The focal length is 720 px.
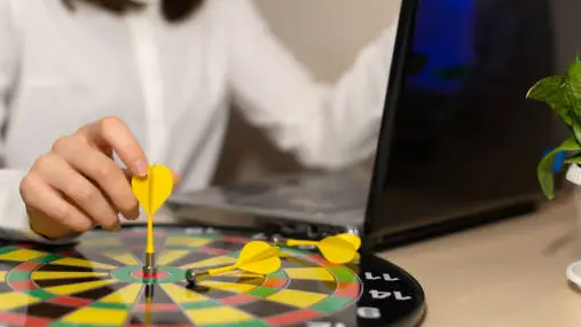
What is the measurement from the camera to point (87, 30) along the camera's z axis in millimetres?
1197

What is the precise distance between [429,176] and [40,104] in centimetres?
67

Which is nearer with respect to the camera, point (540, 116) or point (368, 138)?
point (540, 116)

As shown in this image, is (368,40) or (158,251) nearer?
(158,251)

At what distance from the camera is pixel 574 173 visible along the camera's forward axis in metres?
0.67

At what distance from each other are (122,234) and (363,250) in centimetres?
26

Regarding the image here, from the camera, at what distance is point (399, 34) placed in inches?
28.7

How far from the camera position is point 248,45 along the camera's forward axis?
1.41 meters

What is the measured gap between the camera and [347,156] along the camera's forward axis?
4.07ft

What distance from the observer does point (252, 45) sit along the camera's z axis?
1.41 metres

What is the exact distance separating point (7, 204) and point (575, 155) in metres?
0.59

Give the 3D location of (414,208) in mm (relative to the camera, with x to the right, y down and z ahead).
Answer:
(139, 50, 819)

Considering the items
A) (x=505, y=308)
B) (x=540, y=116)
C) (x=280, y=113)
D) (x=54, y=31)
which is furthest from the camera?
(x=280, y=113)

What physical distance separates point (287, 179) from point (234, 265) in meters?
0.55

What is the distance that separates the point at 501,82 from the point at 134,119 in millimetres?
627

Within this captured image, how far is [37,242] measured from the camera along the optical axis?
0.74 meters

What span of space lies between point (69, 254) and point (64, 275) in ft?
0.29

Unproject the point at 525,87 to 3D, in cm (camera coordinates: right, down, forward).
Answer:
(30, -10, 93)

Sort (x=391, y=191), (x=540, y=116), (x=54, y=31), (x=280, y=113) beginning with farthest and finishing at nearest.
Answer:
1. (x=280, y=113)
2. (x=54, y=31)
3. (x=540, y=116)
4. (x=391, y=191)

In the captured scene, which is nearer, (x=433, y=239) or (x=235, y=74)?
(x=433, y=239)

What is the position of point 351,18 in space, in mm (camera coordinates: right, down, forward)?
(109, -258, 1295)

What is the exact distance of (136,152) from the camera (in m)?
0.66

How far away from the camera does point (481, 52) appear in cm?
86
